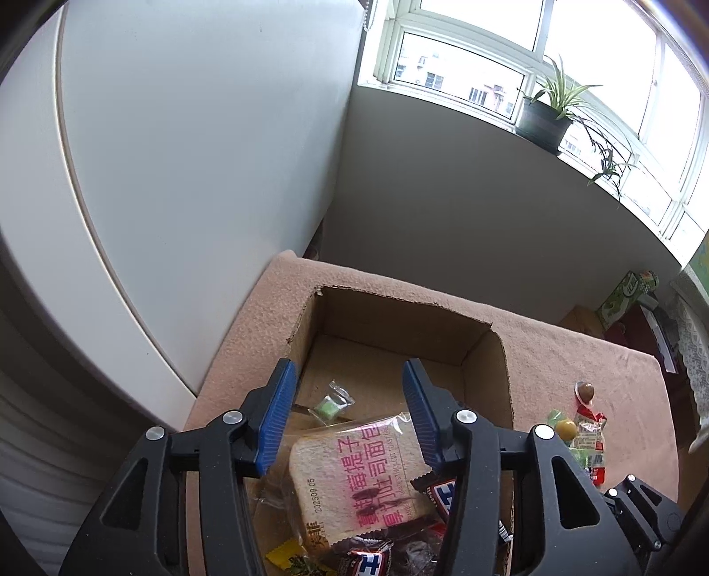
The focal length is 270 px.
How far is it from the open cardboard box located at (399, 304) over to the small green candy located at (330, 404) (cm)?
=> approx 10.0 cm
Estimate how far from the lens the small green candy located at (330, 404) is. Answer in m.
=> The camera is 0.206 m from the small green candy located at (330, 404).
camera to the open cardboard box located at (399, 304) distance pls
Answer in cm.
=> It's roughly 22.3 cm from the lens.
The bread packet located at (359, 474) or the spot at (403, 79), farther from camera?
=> My answer is the spot at (403, 79).
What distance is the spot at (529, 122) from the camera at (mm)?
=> I'd say 473 mm.
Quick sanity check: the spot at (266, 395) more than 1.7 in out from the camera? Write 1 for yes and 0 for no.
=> 1
